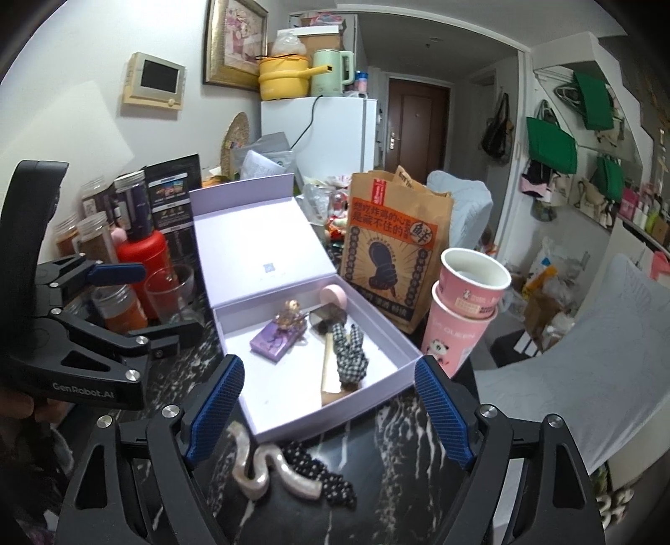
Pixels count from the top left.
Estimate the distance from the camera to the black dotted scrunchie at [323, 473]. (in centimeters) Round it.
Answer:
It's roughly 21 centimeters from the lens.
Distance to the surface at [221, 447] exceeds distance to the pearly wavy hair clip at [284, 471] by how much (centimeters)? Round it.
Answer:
My estimate is 4 centimeters.
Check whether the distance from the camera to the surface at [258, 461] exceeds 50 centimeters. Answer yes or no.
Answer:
No.
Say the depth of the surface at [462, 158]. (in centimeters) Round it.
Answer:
It's about 258 centimeters away.
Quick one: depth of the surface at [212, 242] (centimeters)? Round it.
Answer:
The depth is 43 centimeters.
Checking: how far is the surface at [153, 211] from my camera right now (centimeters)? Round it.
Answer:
41 centimeters from the camera.
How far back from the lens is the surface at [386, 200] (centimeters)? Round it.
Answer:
About 34 centimeters.
